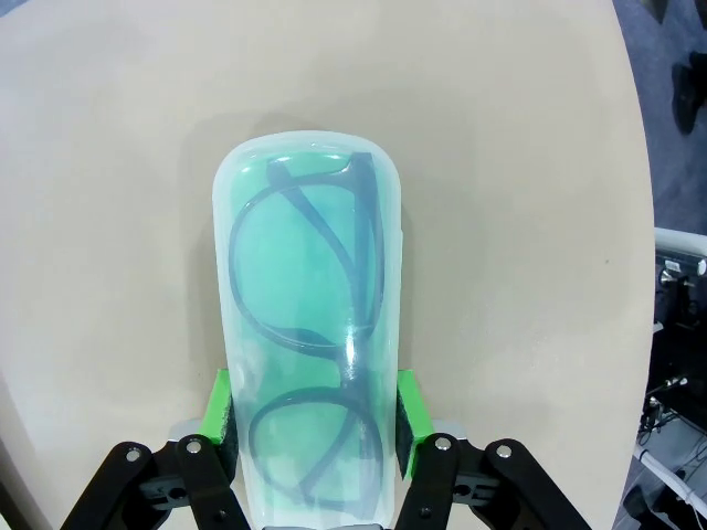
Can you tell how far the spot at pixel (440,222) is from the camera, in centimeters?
15.5
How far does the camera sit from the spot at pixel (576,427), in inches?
7.2
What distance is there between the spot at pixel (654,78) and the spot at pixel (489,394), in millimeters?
1459
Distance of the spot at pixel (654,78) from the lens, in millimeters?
982
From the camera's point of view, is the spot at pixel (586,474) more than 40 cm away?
no
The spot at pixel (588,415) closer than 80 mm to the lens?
no
